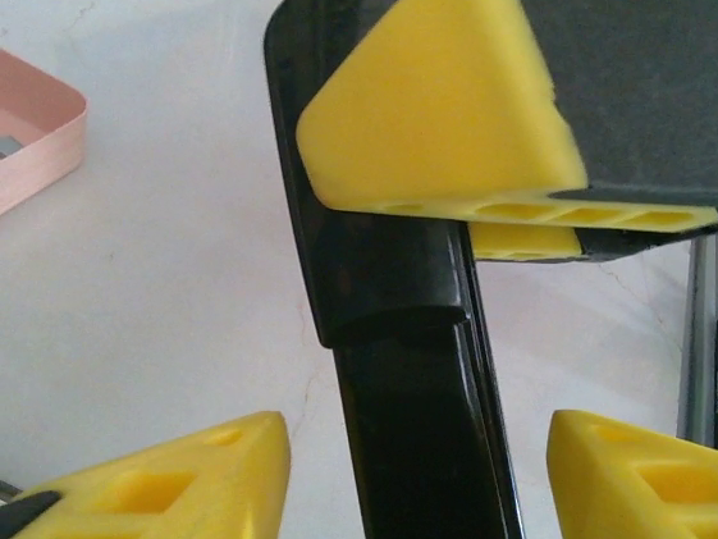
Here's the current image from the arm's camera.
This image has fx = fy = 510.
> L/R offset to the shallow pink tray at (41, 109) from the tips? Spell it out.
left: nine inches
